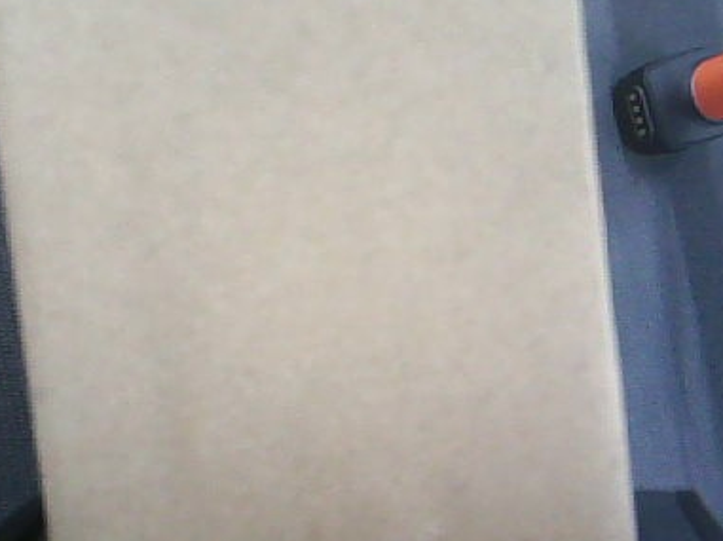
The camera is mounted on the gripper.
Work out how far the package at [317, 312] is from the camera's viewpoint. Measure in centimeters.
Answer: 7.9
Give the depth of the spot at pixel [545, 515] relative to the camera. Measure in centimeters.
Answer: 7.7
Give an estimate of the distance between the spot at pixel [251, 185] and the package at [317, 312]. Measure in centimeters.
Answer: 1.2
depth of the spot at pixel [539, 314]
Measure in centimeters.
Answer: 7.8
What's the camera depth reading for the spot at pixel [482, 188], in centimeters?
Answer: 7.8
